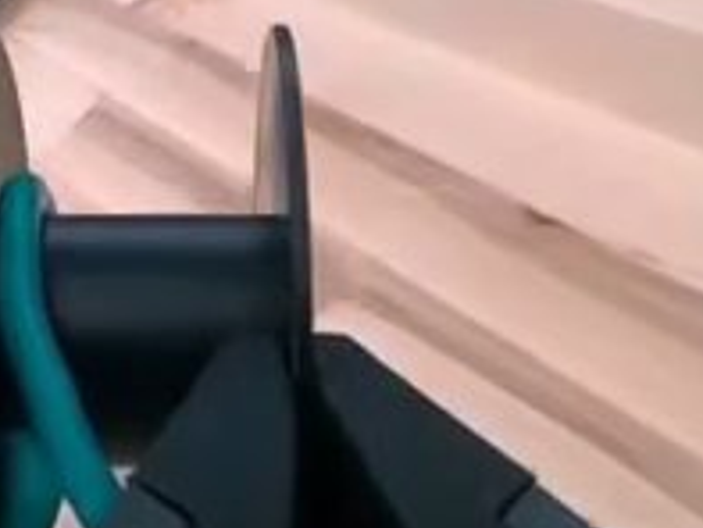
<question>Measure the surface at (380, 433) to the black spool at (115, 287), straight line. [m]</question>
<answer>~0.044 m</answer>
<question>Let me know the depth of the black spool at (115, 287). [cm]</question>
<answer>~12.0 cm</answer>
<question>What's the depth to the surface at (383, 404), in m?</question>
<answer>~0.090 m</answer>
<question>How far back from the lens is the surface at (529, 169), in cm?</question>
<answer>~40.5 cm</answer>
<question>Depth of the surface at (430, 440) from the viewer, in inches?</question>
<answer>~3.3 in</answer>
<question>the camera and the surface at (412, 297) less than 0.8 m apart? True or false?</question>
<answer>true</answer>
